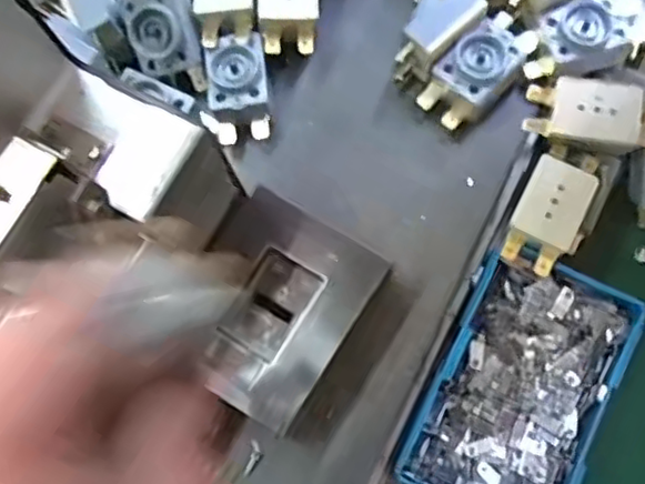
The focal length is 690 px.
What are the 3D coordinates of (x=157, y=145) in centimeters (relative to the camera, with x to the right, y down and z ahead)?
(-5.7, -3.3, 24.1)

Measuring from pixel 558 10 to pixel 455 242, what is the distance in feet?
0.376

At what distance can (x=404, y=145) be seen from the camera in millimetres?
319

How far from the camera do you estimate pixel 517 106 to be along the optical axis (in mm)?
318

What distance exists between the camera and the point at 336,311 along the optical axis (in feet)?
0.910

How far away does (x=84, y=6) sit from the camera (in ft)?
1.061

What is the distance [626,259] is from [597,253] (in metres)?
0.014

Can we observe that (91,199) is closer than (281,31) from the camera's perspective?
Yes

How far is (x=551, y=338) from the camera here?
1.013 ft

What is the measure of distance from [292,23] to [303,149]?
57 millimetres

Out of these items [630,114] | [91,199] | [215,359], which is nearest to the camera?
[91,199]

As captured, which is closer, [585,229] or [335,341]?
[335,341]

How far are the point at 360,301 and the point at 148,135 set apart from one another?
0.103 metres

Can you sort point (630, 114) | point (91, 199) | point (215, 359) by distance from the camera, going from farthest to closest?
point (630, 114) → point (215, 359) → point (91, 199)

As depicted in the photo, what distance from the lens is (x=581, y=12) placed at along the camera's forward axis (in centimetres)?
30.6

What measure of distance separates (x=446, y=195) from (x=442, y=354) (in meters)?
0.071

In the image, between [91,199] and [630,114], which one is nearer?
[91,199]

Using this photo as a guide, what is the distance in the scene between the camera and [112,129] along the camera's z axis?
24.5 cm

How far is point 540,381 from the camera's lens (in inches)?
12.01

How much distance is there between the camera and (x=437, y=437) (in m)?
0.298

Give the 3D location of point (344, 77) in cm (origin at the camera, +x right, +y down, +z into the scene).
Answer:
(1.1, -7.9, 33.1)

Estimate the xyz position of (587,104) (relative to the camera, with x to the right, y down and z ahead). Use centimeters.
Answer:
(11.8, -6.1, 30.4)

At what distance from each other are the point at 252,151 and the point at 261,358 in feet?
0.332
